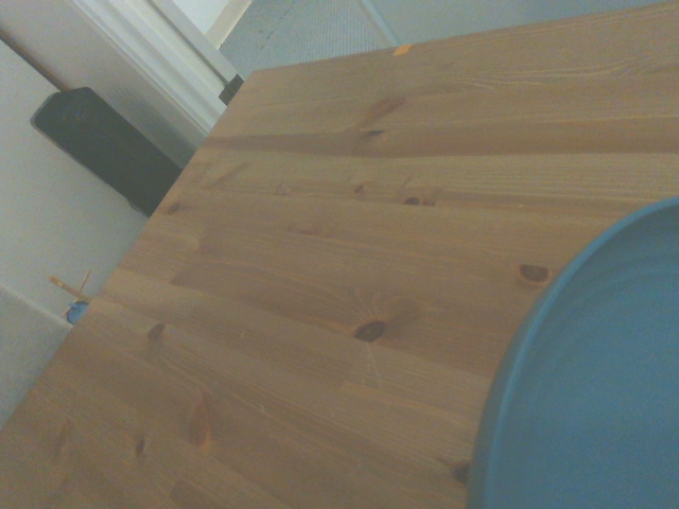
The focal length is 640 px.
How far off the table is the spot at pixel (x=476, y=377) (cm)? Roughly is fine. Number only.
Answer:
0
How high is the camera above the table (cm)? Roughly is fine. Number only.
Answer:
37
